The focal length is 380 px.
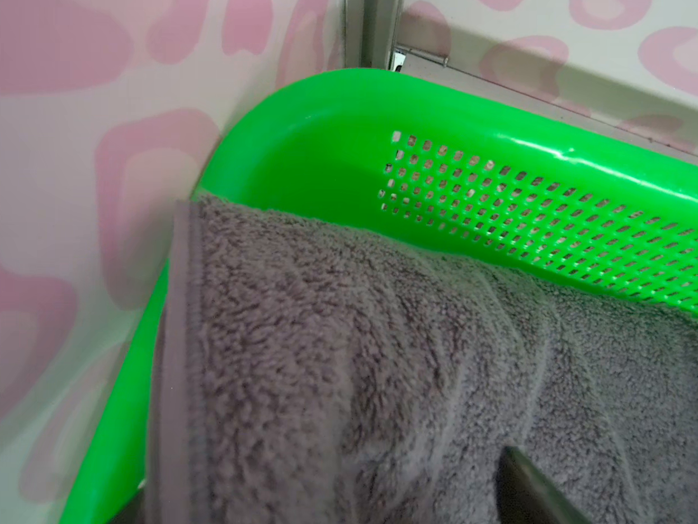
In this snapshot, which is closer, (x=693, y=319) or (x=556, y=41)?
(x=693, y=319)

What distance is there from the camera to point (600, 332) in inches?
7.91

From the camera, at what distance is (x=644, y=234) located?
6.79 inches

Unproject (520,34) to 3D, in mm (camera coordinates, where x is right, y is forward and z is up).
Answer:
(109, 238, 136)

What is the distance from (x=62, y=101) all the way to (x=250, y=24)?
8.4 centimetres

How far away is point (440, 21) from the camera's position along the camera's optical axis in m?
0.252

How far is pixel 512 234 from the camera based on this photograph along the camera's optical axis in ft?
0.662

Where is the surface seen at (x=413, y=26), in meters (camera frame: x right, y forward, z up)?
(0.046, 0.264, 0.156)

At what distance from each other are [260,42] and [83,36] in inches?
3.34

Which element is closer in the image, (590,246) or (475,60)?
(590,246)

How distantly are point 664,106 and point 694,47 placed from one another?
4.5cm

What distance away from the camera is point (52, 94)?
8.1 cm

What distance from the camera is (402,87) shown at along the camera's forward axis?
156 mm

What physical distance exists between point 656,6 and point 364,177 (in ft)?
0.569

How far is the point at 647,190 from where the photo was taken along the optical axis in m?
0.151

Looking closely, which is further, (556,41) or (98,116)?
(556,41)

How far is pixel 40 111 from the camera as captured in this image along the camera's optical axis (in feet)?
0.264

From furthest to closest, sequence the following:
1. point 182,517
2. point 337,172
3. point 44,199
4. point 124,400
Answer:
point 337,172, point 124,400, point 44,199, point 182,517

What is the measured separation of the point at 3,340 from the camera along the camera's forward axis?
0.305ft

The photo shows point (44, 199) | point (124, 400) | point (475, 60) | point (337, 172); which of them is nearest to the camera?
point (44, 199)

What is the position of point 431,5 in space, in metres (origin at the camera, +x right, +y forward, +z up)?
(0.054, 0.243, 0.157)

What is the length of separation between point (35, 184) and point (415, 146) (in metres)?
0.138

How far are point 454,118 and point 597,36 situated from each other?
14.0 cm
